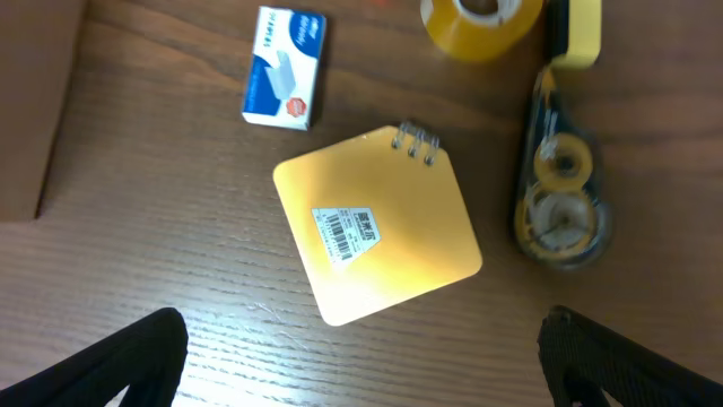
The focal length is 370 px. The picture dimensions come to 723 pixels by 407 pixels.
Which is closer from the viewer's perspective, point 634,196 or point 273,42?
point 273,42

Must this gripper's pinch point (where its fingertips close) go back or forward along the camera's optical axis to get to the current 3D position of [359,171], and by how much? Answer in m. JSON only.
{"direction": "forward", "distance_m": 0.075}

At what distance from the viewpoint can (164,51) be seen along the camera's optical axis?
0.180 m

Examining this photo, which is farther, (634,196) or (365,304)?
(634,196)

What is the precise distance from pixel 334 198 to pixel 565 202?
0.111 meters

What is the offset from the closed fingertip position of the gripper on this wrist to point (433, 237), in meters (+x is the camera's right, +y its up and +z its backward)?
(0.035, 0.018, -0.076)

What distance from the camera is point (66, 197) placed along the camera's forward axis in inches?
6.92

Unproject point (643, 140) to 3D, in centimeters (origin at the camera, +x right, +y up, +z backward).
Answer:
(15.1, 3.2, -19.2)

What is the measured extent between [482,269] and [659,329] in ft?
0.326

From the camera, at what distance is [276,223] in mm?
181

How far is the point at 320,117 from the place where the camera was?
0.183 meters

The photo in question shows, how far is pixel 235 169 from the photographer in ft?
0.592

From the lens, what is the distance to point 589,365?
2.89 inches

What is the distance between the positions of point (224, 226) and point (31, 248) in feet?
0.302

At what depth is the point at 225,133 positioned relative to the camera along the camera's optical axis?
0.593 feet

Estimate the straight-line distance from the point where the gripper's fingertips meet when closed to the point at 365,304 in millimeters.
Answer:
77

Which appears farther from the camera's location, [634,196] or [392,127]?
[634,196]

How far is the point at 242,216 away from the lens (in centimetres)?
18.0

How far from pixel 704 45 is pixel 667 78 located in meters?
0.028

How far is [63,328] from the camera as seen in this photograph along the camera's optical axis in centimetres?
17.4

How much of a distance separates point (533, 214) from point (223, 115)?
0.160 meters

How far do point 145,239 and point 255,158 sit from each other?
6.6cm

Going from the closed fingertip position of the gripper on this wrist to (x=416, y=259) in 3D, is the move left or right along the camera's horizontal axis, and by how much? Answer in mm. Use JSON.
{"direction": "right", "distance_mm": 27}

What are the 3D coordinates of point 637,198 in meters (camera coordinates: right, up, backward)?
(0.147, 0.002, -0.191)

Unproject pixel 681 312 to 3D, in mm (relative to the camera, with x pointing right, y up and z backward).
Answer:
(170, -58, -190)
